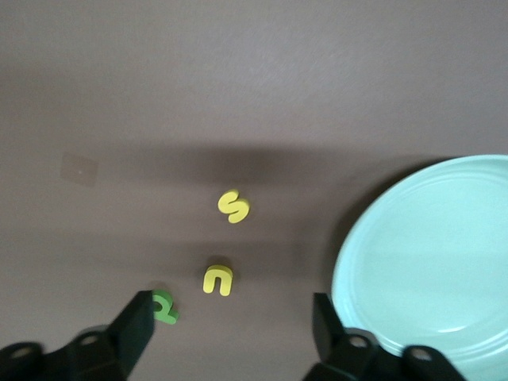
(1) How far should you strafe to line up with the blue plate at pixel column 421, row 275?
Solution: Right 14.7 centimetres
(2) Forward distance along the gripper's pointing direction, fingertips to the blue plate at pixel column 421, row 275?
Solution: 8.3 centimetres
